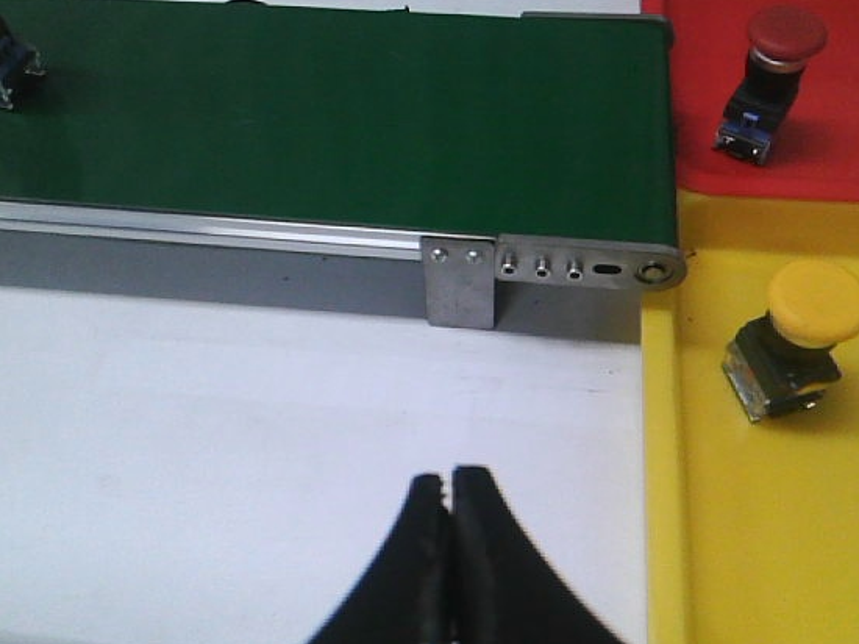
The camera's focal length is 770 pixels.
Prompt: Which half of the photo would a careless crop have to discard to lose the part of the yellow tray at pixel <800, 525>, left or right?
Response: Right

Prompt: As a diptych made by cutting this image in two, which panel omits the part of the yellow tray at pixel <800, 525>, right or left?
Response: Left

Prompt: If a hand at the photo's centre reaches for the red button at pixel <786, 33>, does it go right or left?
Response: Right

